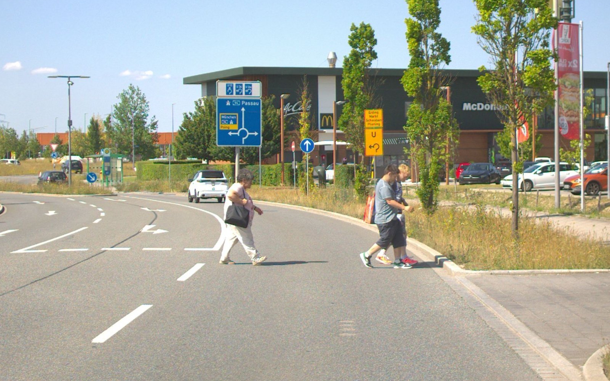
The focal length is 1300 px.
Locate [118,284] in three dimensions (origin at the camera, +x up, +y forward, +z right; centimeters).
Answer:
(-119, 1659, -237)

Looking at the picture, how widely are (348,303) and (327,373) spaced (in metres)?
5.11

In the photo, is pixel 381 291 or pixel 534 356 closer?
pixel 534 356

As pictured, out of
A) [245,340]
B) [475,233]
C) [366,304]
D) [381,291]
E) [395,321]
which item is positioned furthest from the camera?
[475,233]

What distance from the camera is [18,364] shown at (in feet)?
32.9

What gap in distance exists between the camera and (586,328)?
12.4 meters

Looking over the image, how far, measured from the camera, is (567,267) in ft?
61.4

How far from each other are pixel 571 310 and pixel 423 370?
171 inches

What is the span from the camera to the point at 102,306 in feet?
46.4

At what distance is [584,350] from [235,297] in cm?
534

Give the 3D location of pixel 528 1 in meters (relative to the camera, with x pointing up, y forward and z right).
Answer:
(3.17, 22.06, 3.78)

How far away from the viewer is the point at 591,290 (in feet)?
52.6

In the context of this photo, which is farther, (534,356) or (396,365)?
(534,356)

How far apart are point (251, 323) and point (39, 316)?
7.19 ft

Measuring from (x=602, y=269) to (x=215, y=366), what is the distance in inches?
374

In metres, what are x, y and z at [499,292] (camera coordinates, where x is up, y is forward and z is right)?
(-1.23, 15.84, 2.36)

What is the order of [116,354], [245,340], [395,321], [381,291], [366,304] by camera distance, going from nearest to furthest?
[116,354], [245,340], [395,321], [366,304], [381,291]

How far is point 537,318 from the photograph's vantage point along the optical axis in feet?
43.3

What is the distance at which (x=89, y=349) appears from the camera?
35.3ft

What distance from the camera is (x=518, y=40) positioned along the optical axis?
2307 cm

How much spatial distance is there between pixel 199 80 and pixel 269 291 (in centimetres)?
5496

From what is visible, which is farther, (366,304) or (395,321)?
(366,304)

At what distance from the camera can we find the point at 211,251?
23.1m
